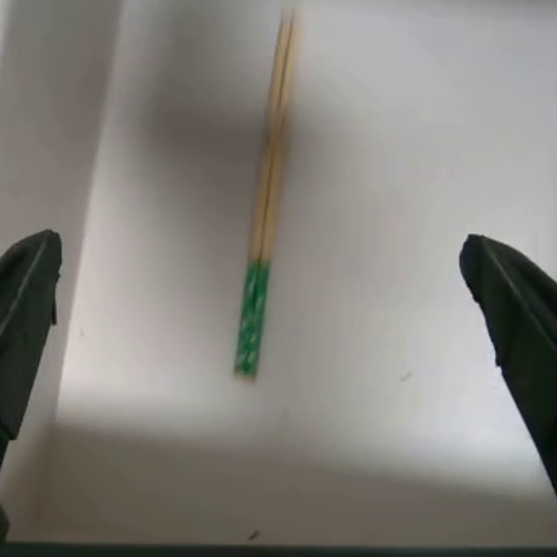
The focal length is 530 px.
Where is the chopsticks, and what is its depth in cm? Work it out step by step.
Location: (262, 216)
Endpoints: (244, 377), (293, 10)
Size in the image = √((293 − 244)² + (377 − 10)²) = 370 px
Physical size ≈ 23.6 cm
Depth = focal length × physical size ÷ size in the image = 530 × 23.6 ÷ 370 = 33.8 cm
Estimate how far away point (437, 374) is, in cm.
31.4
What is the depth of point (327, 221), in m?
0.326
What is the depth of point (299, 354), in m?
0.323
